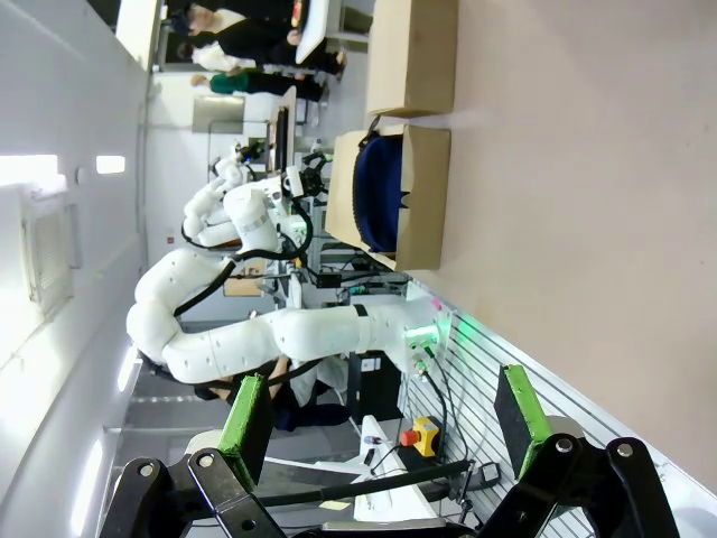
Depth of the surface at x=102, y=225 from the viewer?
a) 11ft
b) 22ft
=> a) 11ft
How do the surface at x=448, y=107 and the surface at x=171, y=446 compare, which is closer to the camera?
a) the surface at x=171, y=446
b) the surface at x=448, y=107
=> b) the surface at x=448, y=107
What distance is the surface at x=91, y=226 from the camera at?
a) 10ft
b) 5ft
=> a) 10ft
